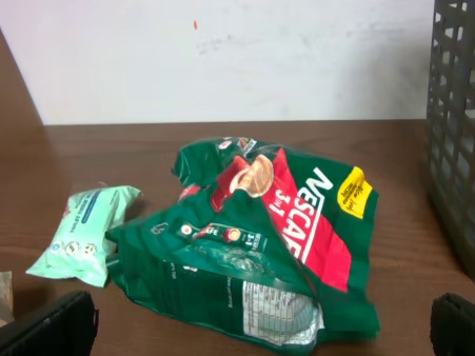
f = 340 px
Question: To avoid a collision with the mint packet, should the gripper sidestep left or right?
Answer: right

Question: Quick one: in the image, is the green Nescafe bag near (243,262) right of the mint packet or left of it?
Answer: right

